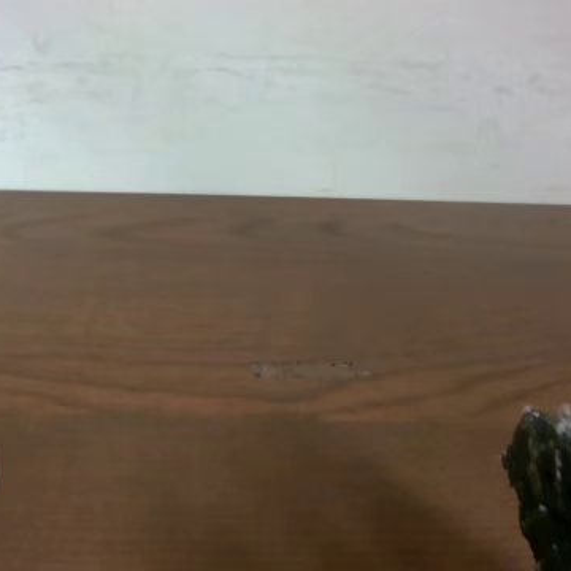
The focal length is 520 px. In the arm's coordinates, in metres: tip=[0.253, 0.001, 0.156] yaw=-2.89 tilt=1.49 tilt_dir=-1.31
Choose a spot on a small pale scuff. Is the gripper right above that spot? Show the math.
Small pale scuff: pixel (311, 370)
Spot straight below the gripper: below the picture
Offset right in the picture: about 0.048 m
Offset up in the picture: about 0.217 m
Picture right, in the arm's axes = (cos(yaw), sin(yaw)) = (cos(-2.89), sin(-2.89)) = (-0.969, -0.249)
Picture up, in the arm's axes = (-sin(yaw), cos(yaw)) = (0.249, -0.969)
Move = offset right * picture right + offset up * picture up = 0.048 * (-0.969, -0.249) + 0.217 * (0.249, -0.969) = (0.008, -0.222) m
Goal = tip + move = (0.253, 0.001) + (0.008, -0.222) = (0.261, -0.221) m
Length of the move = sqrt(0.008^2 + (-0.222)^2) = 0.222 m
Lined up (within 0.02 m)? 0.222 >= 0.02, so no
